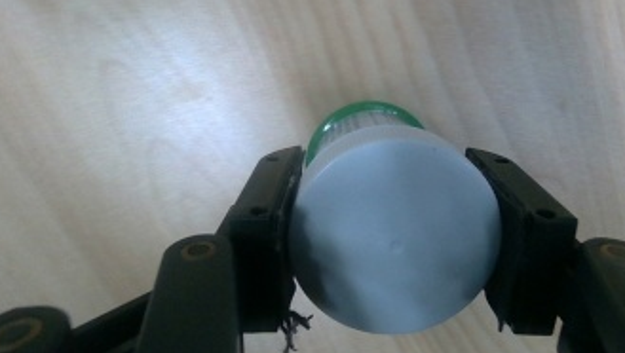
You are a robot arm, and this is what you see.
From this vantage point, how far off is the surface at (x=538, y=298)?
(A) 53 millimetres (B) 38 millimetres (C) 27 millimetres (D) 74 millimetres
(D) 74 millimetres
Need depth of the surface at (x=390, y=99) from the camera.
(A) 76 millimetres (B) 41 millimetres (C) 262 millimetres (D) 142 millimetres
(D) 142 millimetres
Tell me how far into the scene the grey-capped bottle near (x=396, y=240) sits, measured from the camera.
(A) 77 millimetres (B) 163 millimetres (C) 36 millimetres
(A) 77 millimetres
